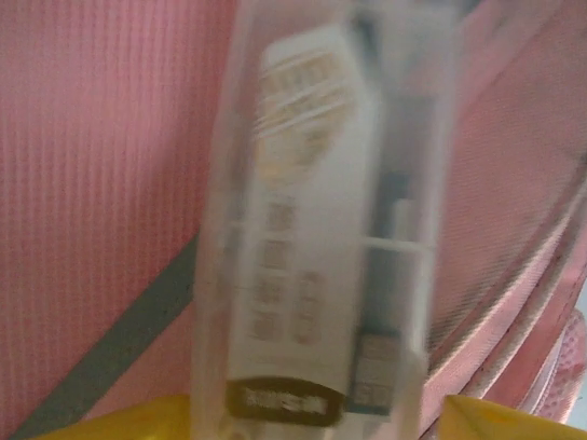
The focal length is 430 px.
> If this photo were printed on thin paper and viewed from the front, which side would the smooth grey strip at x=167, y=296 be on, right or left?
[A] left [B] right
A
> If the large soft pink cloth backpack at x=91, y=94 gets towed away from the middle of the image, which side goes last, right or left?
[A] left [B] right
B
